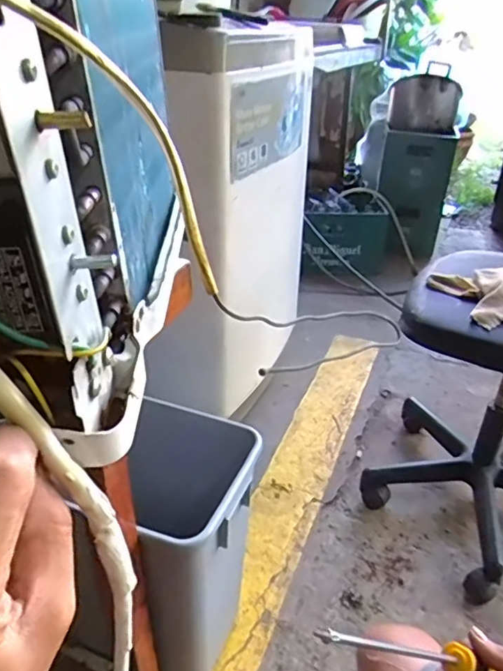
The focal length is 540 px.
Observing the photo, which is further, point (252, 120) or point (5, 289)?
point (252, 120)

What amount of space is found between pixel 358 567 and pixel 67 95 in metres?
1.035

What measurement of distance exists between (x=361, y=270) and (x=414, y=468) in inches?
38.60

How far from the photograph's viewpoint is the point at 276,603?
3.247 ft

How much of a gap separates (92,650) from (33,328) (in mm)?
896

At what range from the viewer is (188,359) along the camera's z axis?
4.091 ft

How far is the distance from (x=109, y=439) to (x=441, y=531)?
3.604 feet

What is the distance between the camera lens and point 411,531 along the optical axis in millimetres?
1152

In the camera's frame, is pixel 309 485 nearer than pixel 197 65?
No

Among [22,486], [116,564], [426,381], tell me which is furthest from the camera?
[426,381]

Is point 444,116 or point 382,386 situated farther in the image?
point 444,116

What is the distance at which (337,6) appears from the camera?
223.0cm

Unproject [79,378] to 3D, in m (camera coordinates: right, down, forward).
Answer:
(-0.072, 0.018, 0.231)

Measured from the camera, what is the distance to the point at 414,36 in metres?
2.533

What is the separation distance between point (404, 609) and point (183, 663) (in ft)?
1.375

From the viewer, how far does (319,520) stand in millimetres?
1145

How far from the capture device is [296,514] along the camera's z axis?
115.6 cm

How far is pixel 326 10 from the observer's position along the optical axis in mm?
2048

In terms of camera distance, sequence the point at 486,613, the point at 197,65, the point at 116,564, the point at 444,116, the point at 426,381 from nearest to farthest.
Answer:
the point at 116,564
the point at 197,65
the point at 486,613
the point at 426,381
the point at 444,116

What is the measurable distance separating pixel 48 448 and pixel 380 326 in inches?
66.54

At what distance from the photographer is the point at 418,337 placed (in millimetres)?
903

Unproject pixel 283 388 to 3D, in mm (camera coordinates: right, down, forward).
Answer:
(90, 148, 1524)

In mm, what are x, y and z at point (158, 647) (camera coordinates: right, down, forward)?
(-132, 441, 771)
